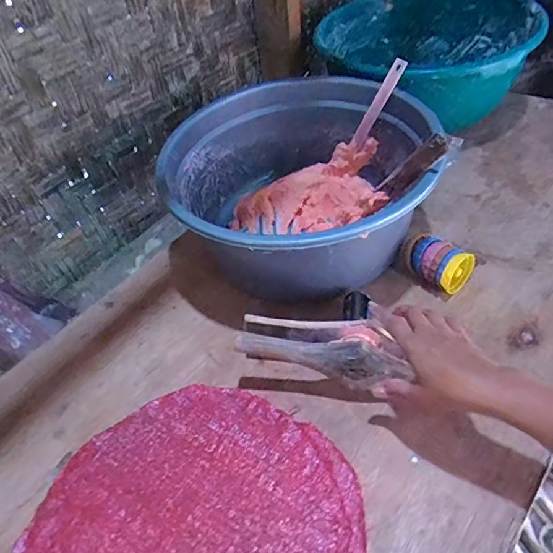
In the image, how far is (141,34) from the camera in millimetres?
794

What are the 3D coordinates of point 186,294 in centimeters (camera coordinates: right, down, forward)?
(-14.4, 2.9, 73.7)

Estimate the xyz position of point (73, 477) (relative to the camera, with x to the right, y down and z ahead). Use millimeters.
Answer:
(-237, 236, 538)

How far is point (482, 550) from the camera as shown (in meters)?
0.450

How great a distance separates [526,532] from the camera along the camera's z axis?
0.930 m

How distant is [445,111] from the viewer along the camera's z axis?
822 millimetres

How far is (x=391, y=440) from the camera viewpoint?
21.09 inches

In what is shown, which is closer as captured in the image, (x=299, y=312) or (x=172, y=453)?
(x=172, y=453)

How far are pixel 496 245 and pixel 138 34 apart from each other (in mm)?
686

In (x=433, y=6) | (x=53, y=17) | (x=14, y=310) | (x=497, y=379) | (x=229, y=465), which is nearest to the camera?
(x=497, y=379)

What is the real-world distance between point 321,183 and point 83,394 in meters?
0.503

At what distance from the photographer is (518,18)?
2.954 feet

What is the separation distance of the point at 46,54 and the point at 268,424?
2.044 ft

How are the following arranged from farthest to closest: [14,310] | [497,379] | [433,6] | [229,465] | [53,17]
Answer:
[433,6]
[14,310]
[53,17]
[229,465]
[497,379]

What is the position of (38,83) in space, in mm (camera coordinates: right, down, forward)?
(-359, -292, 694)

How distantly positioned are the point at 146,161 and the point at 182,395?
0.513 m

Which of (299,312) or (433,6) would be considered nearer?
(299,312)

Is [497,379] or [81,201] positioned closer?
[497,379]

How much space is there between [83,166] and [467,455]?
740 millimetres

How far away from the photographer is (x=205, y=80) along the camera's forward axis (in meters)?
0.926

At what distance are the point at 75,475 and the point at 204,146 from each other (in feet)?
1.735

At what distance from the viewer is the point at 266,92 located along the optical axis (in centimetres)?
78.6

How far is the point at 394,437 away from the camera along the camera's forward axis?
538 mm
